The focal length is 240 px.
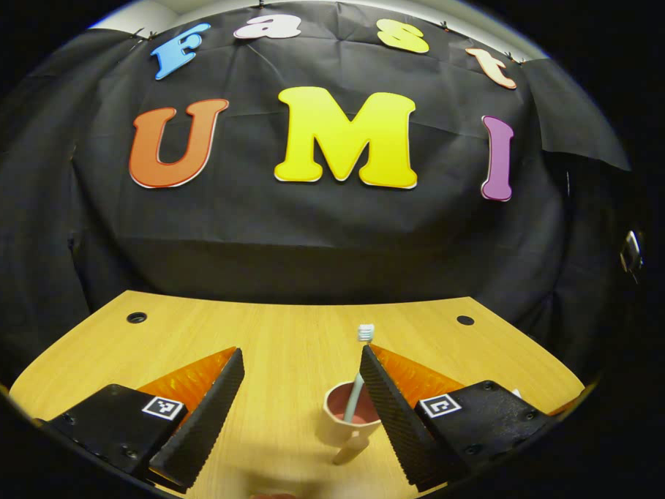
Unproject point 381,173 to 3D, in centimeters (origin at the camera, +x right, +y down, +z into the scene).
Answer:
(10.5, -17.9, 45.9)

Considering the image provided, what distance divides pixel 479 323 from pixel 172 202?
0.730 m

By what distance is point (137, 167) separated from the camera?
0.368 metres

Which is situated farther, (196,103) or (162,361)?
(196,103)

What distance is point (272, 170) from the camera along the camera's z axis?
431 millimetres

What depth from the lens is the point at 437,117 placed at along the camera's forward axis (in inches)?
17.51

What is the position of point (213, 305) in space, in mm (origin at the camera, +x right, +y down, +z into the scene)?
(-242, 132, 425)

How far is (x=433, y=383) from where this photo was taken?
0.084 metres

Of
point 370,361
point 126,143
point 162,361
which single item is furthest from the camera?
point 126,143

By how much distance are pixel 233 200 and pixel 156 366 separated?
372mm

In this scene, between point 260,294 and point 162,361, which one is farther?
point 260,294

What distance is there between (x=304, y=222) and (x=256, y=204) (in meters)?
0.106

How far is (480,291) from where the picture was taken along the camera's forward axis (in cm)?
58.2

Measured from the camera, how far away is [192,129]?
379 millimetres

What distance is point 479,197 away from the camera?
1.685 feet

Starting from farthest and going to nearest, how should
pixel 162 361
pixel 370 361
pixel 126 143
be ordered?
1. pixel 126 143
2. pixel 162 361
3. pixel 370 361

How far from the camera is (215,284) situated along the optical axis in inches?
18.28

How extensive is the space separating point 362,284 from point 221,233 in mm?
336

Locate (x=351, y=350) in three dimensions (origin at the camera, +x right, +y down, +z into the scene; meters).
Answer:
(0.033, 0.177, 0.334)

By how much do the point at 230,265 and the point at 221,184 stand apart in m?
0.196

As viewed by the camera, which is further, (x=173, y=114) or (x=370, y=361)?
(x=173, y=114)

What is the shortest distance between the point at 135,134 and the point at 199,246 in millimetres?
377

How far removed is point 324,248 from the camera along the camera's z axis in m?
0.487
